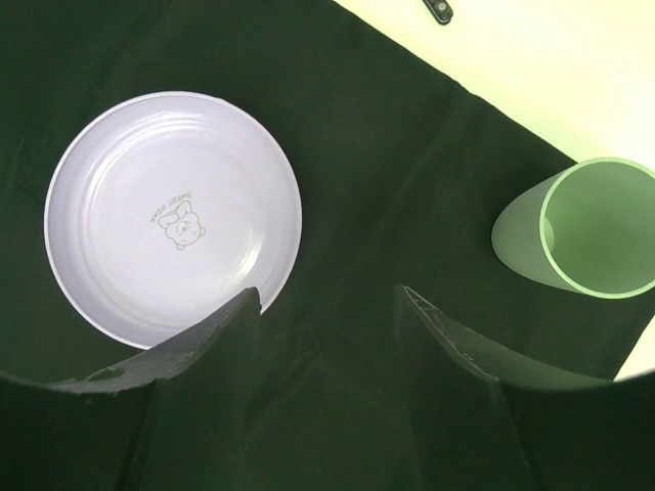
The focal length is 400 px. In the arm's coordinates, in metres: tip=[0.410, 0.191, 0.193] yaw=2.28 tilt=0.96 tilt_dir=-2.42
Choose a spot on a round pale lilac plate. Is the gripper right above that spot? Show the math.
Round pale lilac plate: pixel (174, 220)
Going straight down, the gripper lands at: (330, 288)
Gap right in the image ≈ -0.128 m
Gap up in the image ≈ 0.055 m
Image right, in the arm's axes = (cos(yaw), sin(yaw)) = (cos(2.28), sin(2.28)) = (-0.651, 0.759)
Image up, in the arm's axes = (-sin(yaw), cos(yaw)) = (-0.759, -0.651)
Move = gap right × image right + gap up × image up = -0.128 × (-0.651, 0.759) + 0.055 × (-0.759, -0.651) = (0.042, -0.133) m
New position = tip + move = (0.410, 0.191) + (0.042, -0.133) = (0.452, 0.058) m
Length of the move = √(0.042² + (-0.133)²) = 0.139 m
Lined up (within 0.02 m)? 0.139 ≥ 0.02, so no
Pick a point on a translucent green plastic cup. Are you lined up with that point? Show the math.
Translucent green plastic cup: pixel (599, 227)
Going straight down, the gripper lands at: (330, 288)
Gap right in the image ≈ 0.186 m
Gap up in the image ≈ 0.043 m
Image right, in the arm's axes = (cos(yaw), sin(yaw)) = (cos(2.28), sin(2.28)) = (-0.651, 0.759)
Image up, in the arm's axes = (-sin(yaw), cos(yaw)) = (-0.759, -0.651)
Move = gap right × image right + gap up × image up = 0.186 × (-0.651, 0.759) + 0.043 × (-0.759, -0.651) = (-0.154, 0.113) m
New position = tip + move = (0.410, 0.191) + (-0.154, 0.113) = (0.256, 0.304) m
Length of the move = √((-0.154)² + 0.113²) = 0.191 m
Lined up (within 0.02 m)? 0.191 ≥ 0.02, so no
